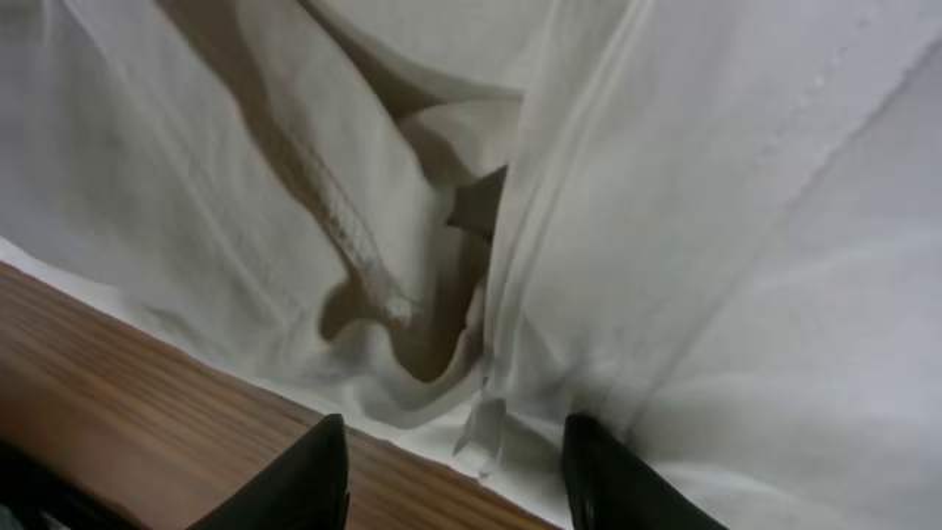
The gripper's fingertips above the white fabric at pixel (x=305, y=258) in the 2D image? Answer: no
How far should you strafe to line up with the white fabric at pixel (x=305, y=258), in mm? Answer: 28 mm to the left
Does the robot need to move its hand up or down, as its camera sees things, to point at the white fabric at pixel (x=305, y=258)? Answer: up
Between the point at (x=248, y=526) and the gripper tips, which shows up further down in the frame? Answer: the point at (x=248, y=526)
